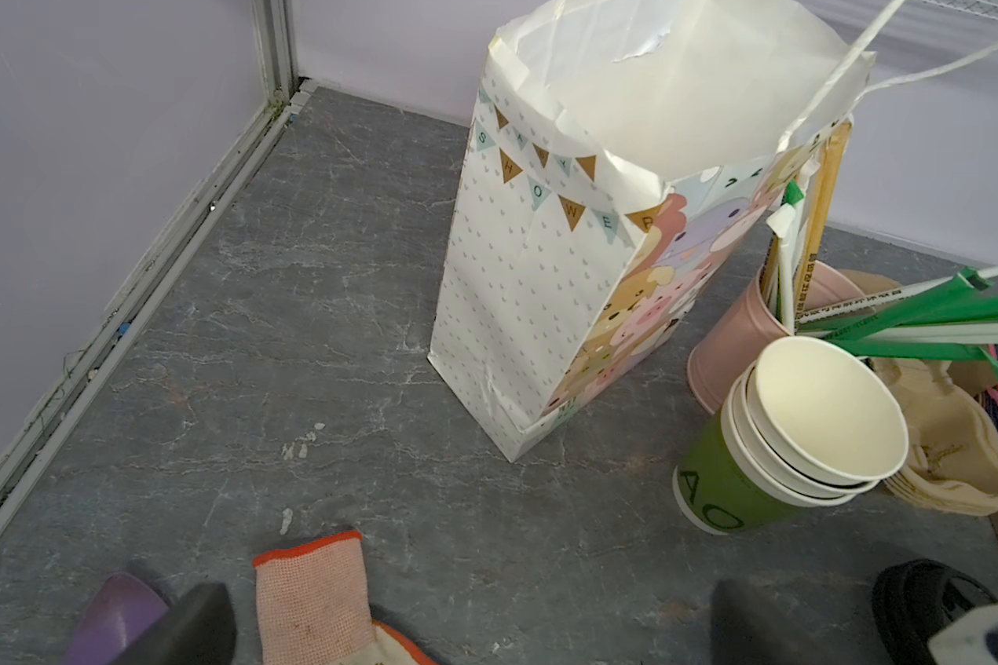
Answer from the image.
how far forward must the claw go to be level with the cup at column 746, row 330
29.8 cm.
Relative to the gripper's current aim, how far over and up or down is the gift bag at column 667, row 88?
15.9 cm to the right / 5.0 cm up.
Estimate the distance from the fingertips to the purple scoop at column 123, row 608.
31.6 cm.
